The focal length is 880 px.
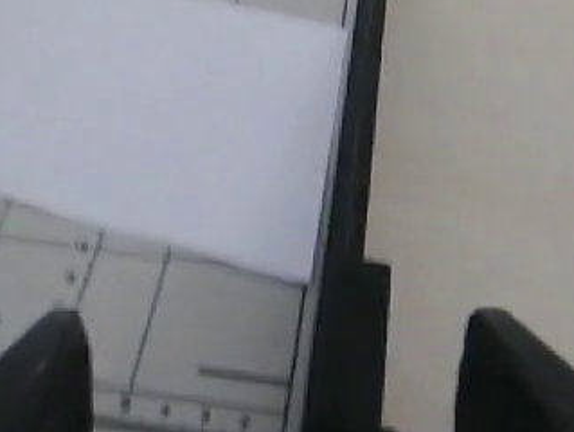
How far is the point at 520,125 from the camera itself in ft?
1.057

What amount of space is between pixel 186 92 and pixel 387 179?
7.7 cm

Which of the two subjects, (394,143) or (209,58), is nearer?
(209,58)

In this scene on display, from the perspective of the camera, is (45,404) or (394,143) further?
(394,143)

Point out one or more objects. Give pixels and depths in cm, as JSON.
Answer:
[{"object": "lowered blade", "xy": [357, 101], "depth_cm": 27.6}]

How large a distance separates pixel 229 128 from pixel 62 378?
17.6 centimetres

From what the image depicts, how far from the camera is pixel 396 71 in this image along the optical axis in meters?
0.338

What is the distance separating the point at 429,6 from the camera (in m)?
0.359

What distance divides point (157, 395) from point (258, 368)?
2.5 cm

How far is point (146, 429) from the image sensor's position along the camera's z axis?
21.9 cm

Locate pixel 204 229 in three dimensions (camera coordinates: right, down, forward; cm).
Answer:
(-2.3, 0.4, 25.1)

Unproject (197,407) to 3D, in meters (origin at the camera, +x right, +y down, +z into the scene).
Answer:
(-0.022, 0.046, 0.221)

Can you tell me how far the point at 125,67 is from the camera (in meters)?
0.288

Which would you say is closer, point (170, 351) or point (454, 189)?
point (170, 351)

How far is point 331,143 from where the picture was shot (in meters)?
0.271

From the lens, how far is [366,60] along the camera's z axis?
11.28 inches

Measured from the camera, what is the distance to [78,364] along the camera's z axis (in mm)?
110

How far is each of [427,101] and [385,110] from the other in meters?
0.016
